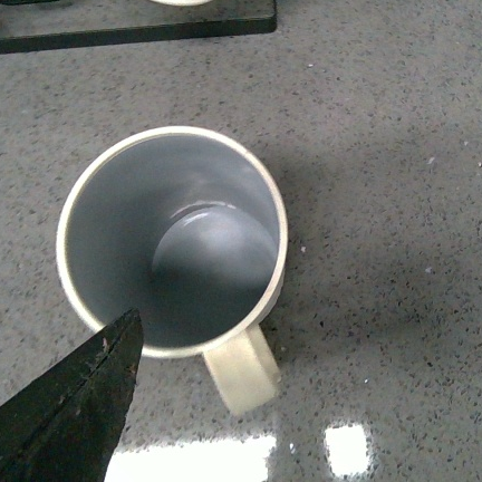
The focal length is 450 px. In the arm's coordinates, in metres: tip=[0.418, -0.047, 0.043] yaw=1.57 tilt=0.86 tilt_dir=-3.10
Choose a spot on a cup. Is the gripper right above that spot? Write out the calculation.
Cup: at (173, 231)
Spot straight below the gripper: (306, 351)
Error right in the image ~ -0.076 m
Error up in the image ~ 0.065 m
Image right, in the arm's axes = (cos(yaw), sin(yaw)) = (cos(1.57), sin(1.57)) = (0.001, 1.000)
Image up, in the arm's axes = (-sin(yaw), cos(yaw)) = (-1.000, 0.001)
Move = error right * image right + error up * image up = -0.076 * (0.001, 1.000) + 0.065 * (-1.000, 0.001) = (-0.065, -0.076) m
Goal = tip + move = (0.418, -0.047) + (-0.065, -0.076) = (0.353, -0.123) m
Distance to move = sqrt((-0.065)**2 + (-0.076)**2) = 0.100 m
Lined up (within 0.02 m)? 0.100 >= 0.02, so no
